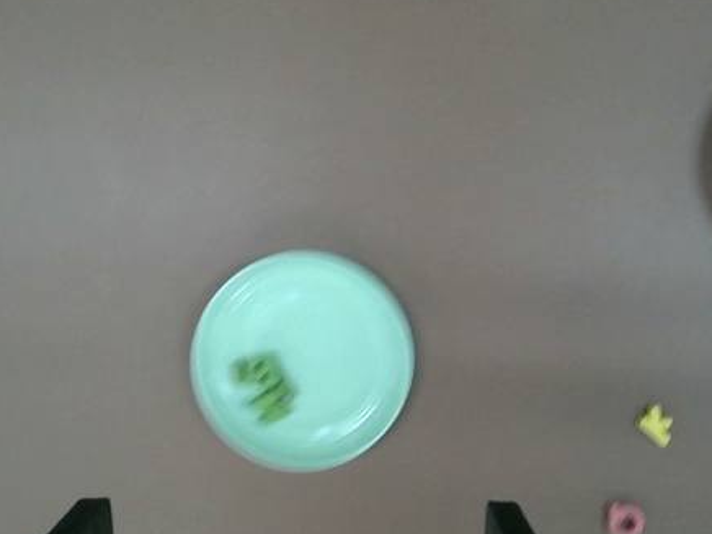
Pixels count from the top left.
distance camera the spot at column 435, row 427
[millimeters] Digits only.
600
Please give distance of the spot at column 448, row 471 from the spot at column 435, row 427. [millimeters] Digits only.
45
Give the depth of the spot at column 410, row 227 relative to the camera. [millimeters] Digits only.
592
